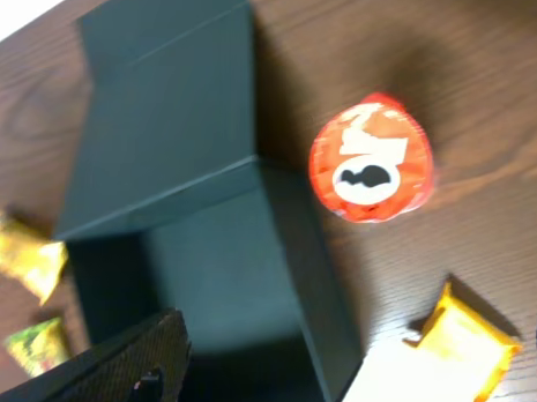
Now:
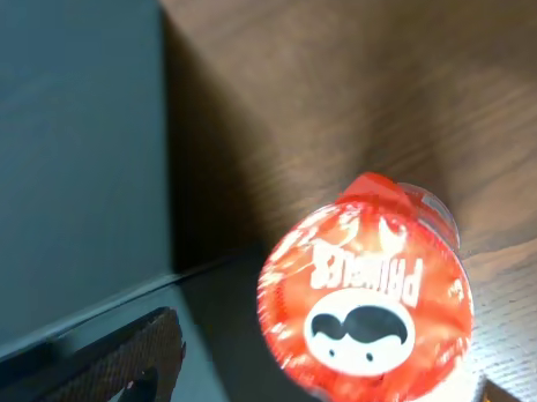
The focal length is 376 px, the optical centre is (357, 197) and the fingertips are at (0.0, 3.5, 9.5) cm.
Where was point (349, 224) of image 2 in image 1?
[365, 117]
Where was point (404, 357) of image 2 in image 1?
[389, 194]
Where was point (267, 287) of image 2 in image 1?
[317, 151]
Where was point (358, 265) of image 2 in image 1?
[369, 141]
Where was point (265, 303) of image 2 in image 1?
[314, 160]
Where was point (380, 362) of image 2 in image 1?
[376, 197]
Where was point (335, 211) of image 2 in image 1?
[358, 110]
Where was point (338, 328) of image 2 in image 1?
[354, 178]
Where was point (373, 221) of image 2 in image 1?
[379, 115]
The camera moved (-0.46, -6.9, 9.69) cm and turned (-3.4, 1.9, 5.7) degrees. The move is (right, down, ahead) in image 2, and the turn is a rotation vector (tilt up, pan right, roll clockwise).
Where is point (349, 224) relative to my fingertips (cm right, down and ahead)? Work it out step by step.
Same point in image 1: (365, 117)
Lens distortion: small
With the camera's turn undone = (365, 117) rotated by (3.4, -1.9, -5.7) degrees = (343, 94)
Disparity in y = 94 - 224 = -130 px
Pixels from centre = 94 - 197 = -103 px
Depth = (focal length * move down - pixels from centre * move ahead) / disparity = (376 * (-6.9) - (-103) * 9.69) / (-130) = (-2594.4 - (-998.07)) / (-130) = -1596.33 / (-130) = 12.3 cm
Right of the camera = (x - centre x) * depth / focal length = (349 - 357) * 12.3 / 376 = -0.3 cm
Down from the camera = (y - centre y) * depth / focal length = (224 - 197) * 12.3 / 376 = 0.9 cm
From the fingertips = (right, down, depth) - fingertips = (-0.3, 0.9, 12.3) - (0.0, 3.5, 9.5) = (-0.3, -2.6, 2.8) cm
Between the fingers? no
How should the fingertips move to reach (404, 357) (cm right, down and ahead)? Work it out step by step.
Same point in image 1: (389, 194)
Lens distortion: small
With the camera's turn undone = (389, 194) rotated by (3.4, -1.9, -5.7) degrees = (375, 169)
Disparity in y = 169 - 357 = -188 px
Pixels from centre = 169 - 197 = -28 px
Depth = (focal length * move down - pixels from centre * move ahead) / disparity = (376 * (-6.9) - (-28) * 9.69) / (-188) = (-2594.4 - (-271.32)) / (-188) = -2323.08 / (-188) = 12.4 cm
Right of the camera = (x - centre x) * depth / focal length = (404 - 357) * 12.4 / 376 = 1.6 cm
Down from the camera = (y - centre y) * depth / focal length = (357 - 197) * 12.4 / 376 = 5.3 cm
From the fingertips = (right, down, depth) - fingertips = (1.6, 5.3, 12.4) - (0.0, 3.5, 9.5) = (1.6, 1.8, 2.9) cm
Between the fingers? no
